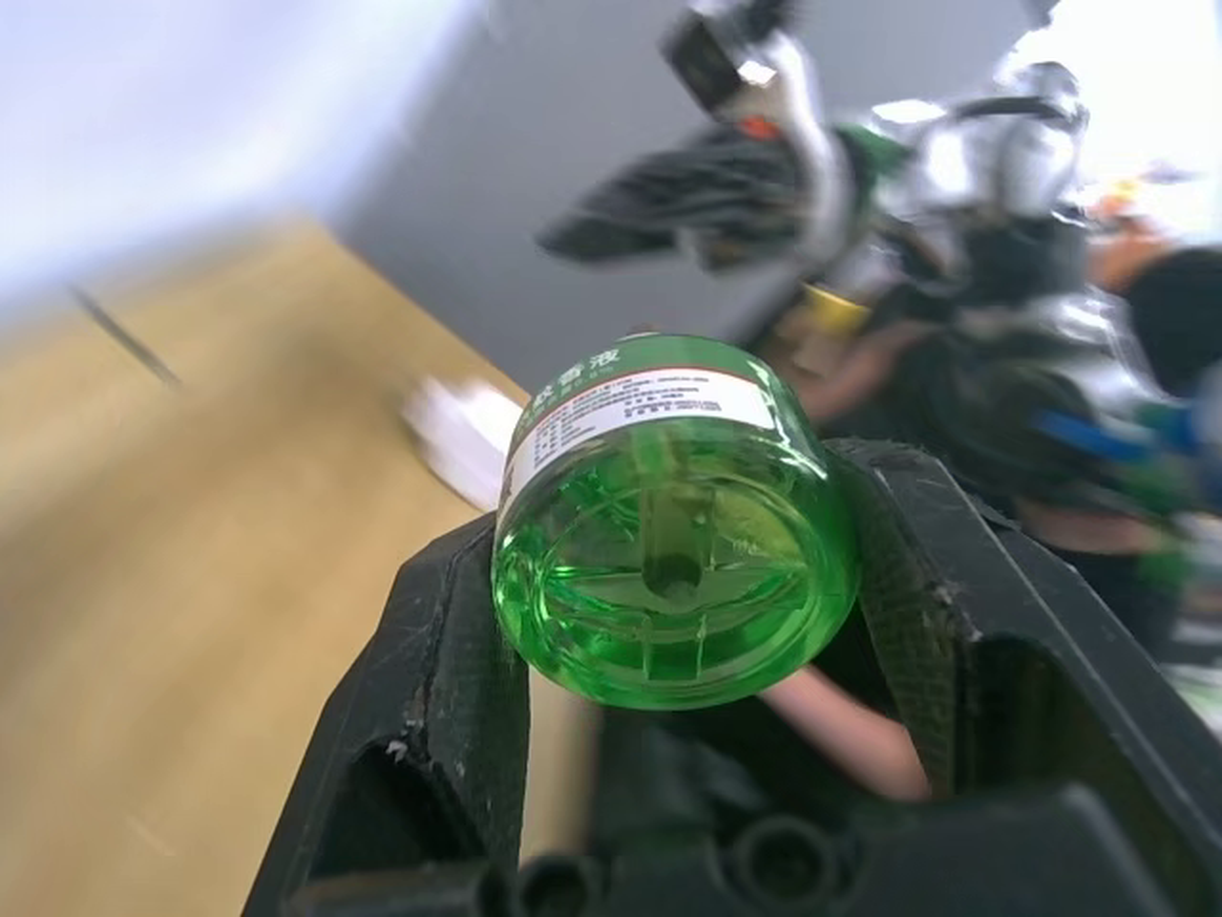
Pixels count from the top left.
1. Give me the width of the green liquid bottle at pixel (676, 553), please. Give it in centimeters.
approx. 4.0 cm
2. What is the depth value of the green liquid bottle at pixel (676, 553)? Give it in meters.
approx. 0.086 m
